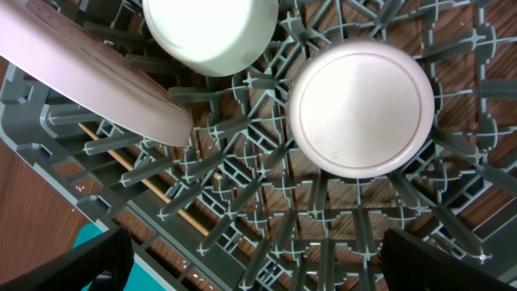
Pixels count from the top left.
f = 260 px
**Question:** Distance, please: fingertips to the thin wooden stick.
**Answer:** approx. 31.3 centimetres

**Question:** Distance, please: fingertips to the grey dish rack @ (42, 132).
**Answer:** approx. 34.1 centimetres

**Question:** Distance, please: fingertips to the white bowl @ (361, 108).
**Answer:** approx. 12.8 centimetres

